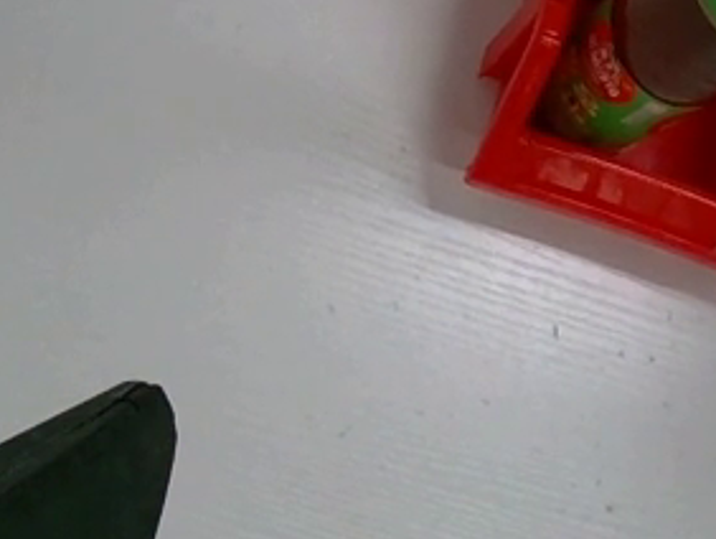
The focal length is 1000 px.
Q1. Work out how far the spot at [72, 82] is from the camera's viewpoint.
A1. roughly 14.5 inches

Q2. At what distance from the camera does the spot at [516, 324] appear?
A2. roughly 15.1 inches

Q3. Report the depth value at the spot at [501, 21].
A3. roughly 15.8 inches

Q4. what depth is the spot at [435, 324] at
A4. roughly 14.9 inches

Q5. How far away does the spot at [288, 148] sit from the point where this was shot?
A5. roughly 14.9 inches

